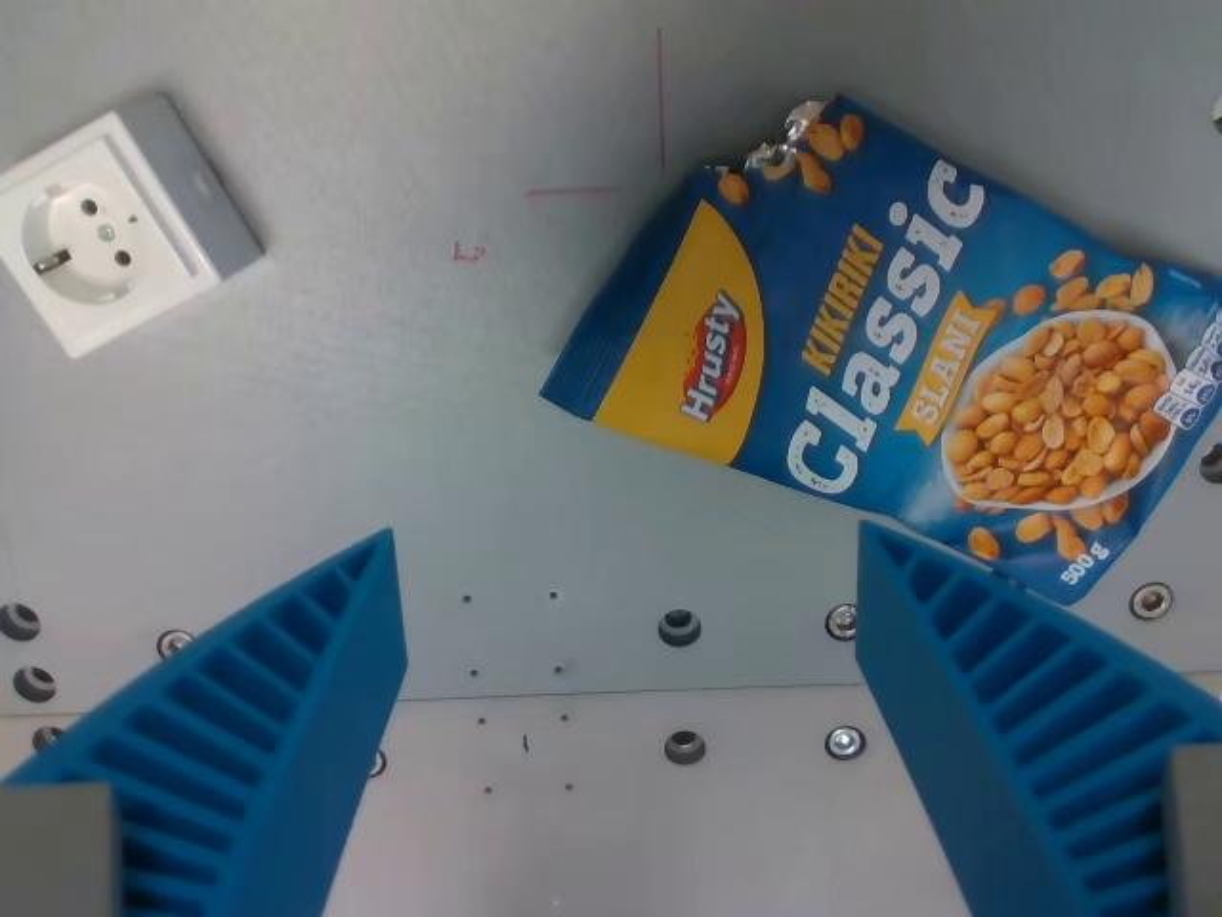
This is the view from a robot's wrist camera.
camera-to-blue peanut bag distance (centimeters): 39.9
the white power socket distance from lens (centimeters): 38.5
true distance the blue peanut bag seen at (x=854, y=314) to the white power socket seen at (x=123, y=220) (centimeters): 24.6
